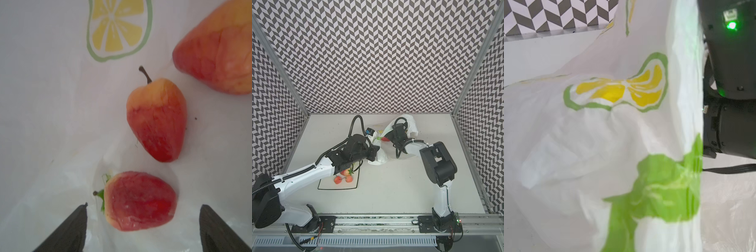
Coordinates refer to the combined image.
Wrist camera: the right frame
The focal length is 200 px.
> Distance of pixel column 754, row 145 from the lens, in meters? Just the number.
0.142
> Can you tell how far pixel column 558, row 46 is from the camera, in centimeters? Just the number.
43.2
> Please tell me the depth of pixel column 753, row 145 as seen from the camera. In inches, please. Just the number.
5.6
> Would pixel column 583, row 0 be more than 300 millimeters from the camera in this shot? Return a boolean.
true
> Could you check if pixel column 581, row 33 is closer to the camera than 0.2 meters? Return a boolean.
false
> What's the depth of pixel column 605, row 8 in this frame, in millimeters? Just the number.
471
